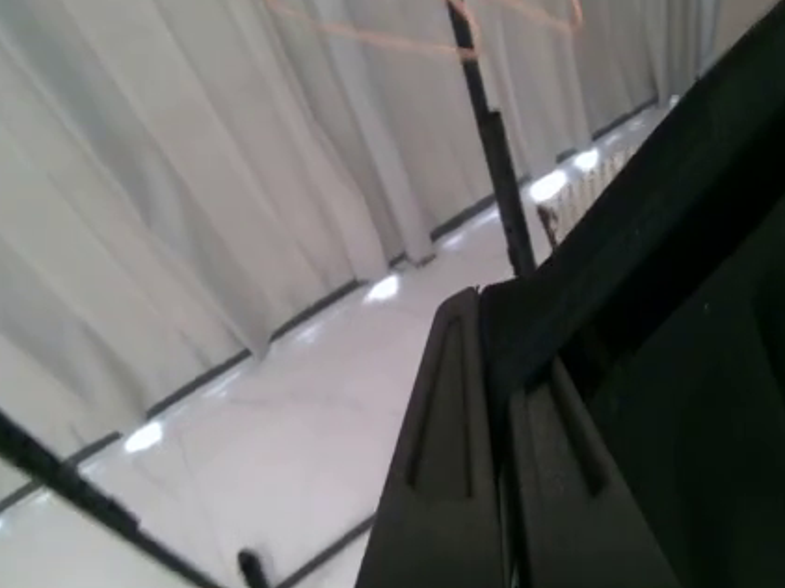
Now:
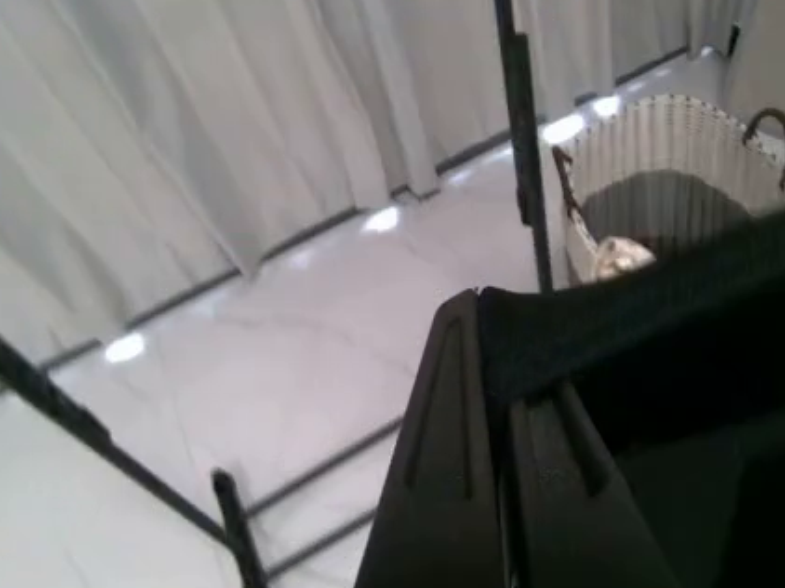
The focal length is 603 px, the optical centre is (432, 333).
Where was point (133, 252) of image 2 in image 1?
[147, 343]
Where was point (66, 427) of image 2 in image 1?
[95, 520]
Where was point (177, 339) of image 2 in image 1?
[194, 424]
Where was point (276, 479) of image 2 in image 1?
[301, 555]
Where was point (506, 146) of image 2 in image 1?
[493, 208]
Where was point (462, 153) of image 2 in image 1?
[453, 219]
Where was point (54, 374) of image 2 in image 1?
[82, 469]
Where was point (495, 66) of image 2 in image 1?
[476, 135]
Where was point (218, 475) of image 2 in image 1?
[245, 555]
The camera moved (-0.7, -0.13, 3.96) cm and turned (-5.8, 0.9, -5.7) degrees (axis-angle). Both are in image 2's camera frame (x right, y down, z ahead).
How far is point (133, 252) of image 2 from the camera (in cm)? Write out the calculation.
Same point in image 1: (147, 343)
Lens distortion: small
Corrected for the turn = (147, 343) rotated by (5.8, -0.9, 5.7) degrees = (137, 252)
Shift in x = 137 - 133 = 4 px, too small to triangulate
Depth by eye ≈ 154.1 cm
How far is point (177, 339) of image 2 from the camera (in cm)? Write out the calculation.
Same point in image 1: (194, 424)
Lens distortion: small
Corrected for the turn = (194, 424) rotated by (5.8, -0.9, 5.7) degrees = (180, 338)
Shift in x = 180 - 177 = 3 px, too small to triangulate
Depth by eye ≈ 158.5 cm
